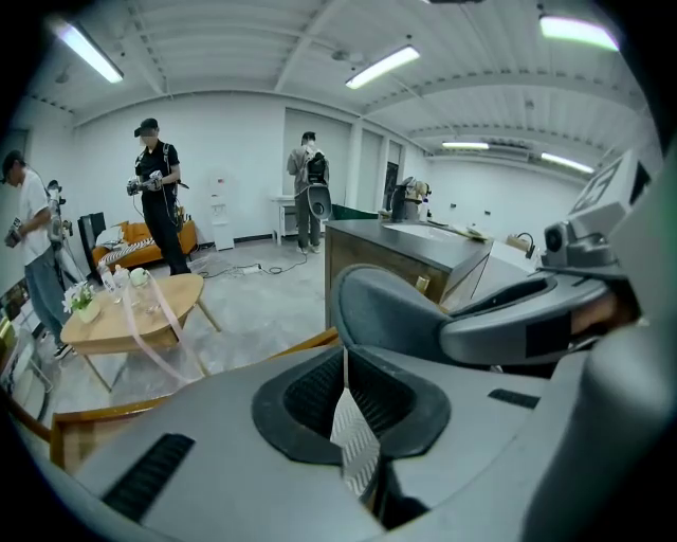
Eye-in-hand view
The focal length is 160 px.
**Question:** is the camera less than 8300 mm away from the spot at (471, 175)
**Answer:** Yes

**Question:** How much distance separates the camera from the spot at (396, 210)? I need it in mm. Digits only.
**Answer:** 745

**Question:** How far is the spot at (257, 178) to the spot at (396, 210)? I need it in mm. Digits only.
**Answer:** 2650

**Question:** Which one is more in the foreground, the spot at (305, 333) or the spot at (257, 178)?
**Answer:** spot at (305, 333)

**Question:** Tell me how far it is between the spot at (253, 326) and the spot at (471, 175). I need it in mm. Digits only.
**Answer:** 5803

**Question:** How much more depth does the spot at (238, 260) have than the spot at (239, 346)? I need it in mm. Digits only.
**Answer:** 1054

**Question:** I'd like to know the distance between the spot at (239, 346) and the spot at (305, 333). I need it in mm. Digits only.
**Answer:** 434

